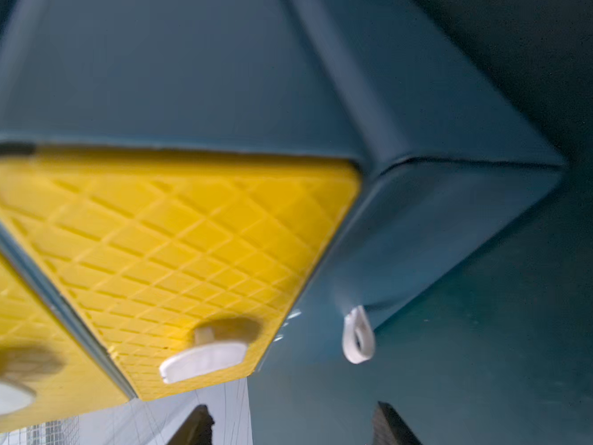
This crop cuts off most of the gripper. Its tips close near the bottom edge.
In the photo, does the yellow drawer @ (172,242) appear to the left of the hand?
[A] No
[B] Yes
B
